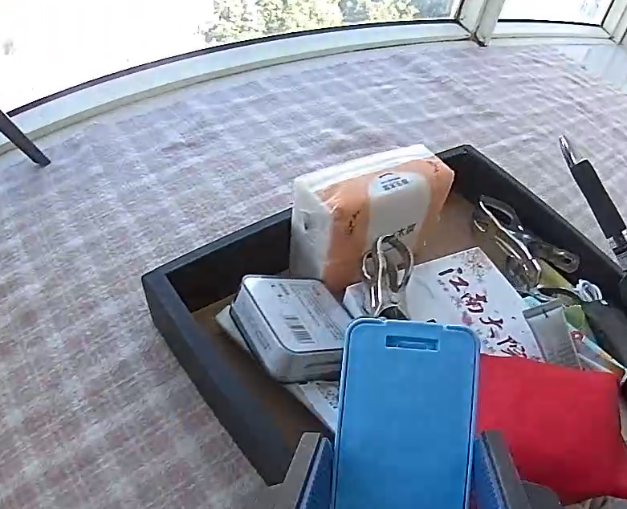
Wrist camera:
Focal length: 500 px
distance camera to point (282, 497) = 9 cm
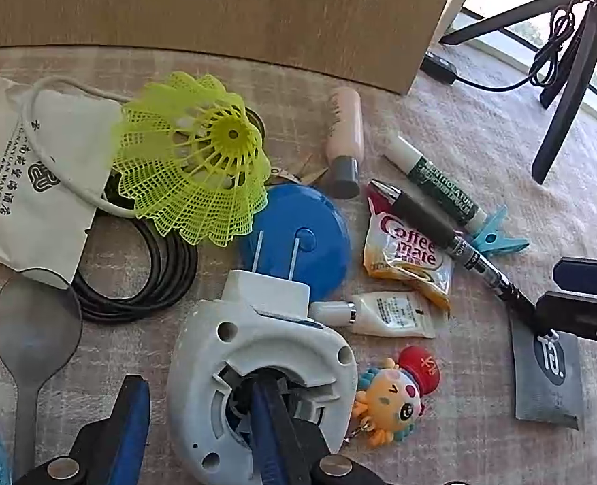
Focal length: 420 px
distance camera to point (208, 183) = 14 cm
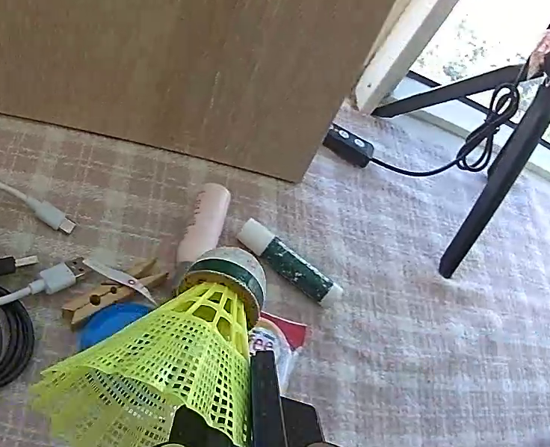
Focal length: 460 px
distance camera to point (2, 210) = 21 cm
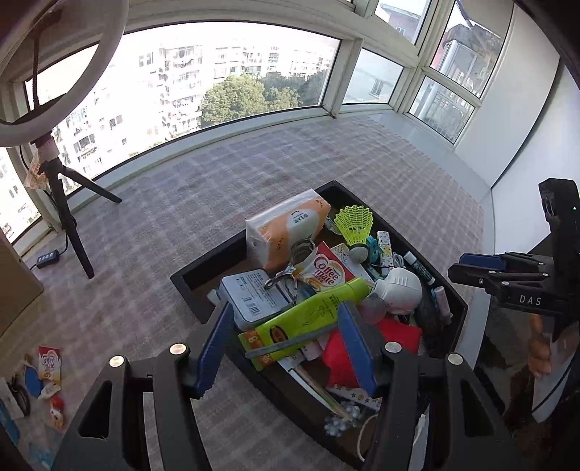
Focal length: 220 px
distance camera to point (220, 231) = 33 cm
